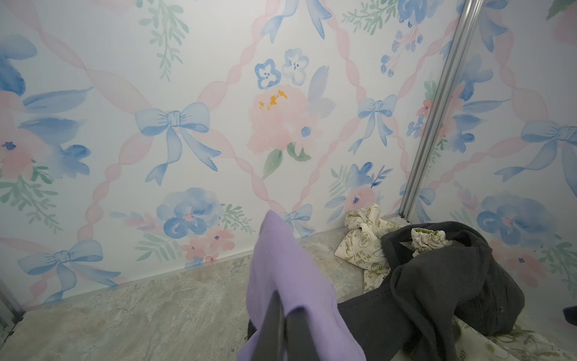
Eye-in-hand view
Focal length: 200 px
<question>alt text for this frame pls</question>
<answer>A gripper holds a lilac cloth in front of a wall painted with flowers and bows, with more fabric piled on the right.</answer>
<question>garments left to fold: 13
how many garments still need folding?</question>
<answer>13 garments are left to fold.</answer>
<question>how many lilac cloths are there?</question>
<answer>There is one lilac cloth.</answer>
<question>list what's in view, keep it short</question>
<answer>lilac cloth, dark grey fabric, cream patterned cloth, floral wall, gripper</answer>
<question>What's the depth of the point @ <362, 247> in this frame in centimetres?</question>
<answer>roughly 55 cm</answer>
